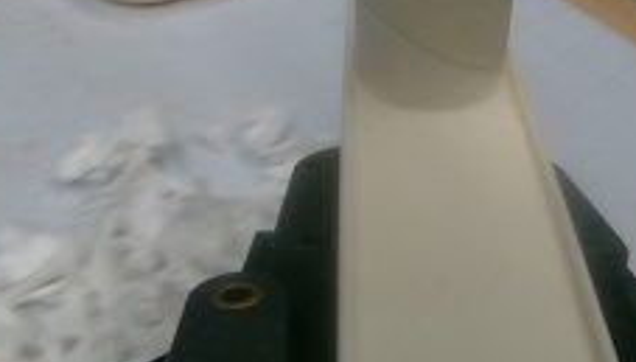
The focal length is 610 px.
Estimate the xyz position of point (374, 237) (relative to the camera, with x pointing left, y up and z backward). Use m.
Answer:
(-0.008, -0.007, -0.081)

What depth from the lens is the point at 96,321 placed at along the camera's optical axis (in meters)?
0.202

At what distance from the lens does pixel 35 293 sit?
0.674ft

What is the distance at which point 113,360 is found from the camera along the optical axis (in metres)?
0.194

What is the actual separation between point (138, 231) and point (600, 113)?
0.763 ft

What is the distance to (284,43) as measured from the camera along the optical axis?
1.030 ft

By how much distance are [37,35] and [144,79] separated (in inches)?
2.31

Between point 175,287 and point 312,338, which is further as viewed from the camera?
point 175,287

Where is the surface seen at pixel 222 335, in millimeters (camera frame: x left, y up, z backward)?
(10, -17, -68)

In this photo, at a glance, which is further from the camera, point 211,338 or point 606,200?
point 606,200

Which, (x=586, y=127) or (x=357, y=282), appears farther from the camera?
(x=586, y=127)

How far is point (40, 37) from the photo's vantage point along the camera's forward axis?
296 millimetres

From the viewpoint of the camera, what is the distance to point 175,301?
0.686 feet

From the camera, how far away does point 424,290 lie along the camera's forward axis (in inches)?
2.93

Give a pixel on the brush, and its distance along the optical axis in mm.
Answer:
(455, 267), 76 mm

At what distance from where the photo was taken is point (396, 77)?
0.325 ft

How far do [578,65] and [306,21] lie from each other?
0.507 ft

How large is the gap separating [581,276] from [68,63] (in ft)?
0.872
